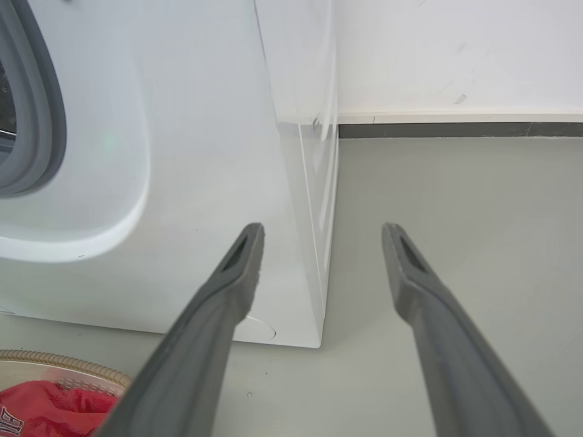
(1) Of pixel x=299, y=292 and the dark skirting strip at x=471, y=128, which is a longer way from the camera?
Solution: dark skirting strip at x=471, y=128
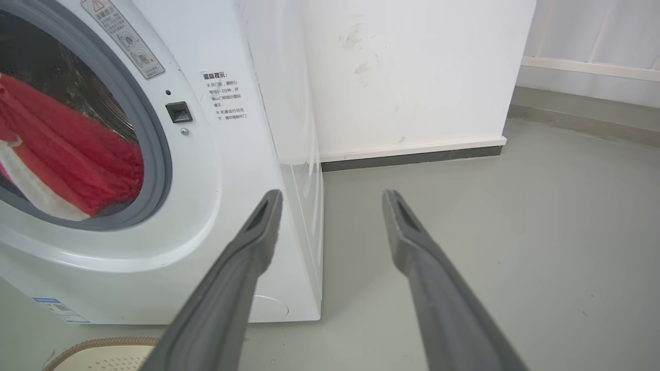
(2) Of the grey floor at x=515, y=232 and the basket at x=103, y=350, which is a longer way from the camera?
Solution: grey floor
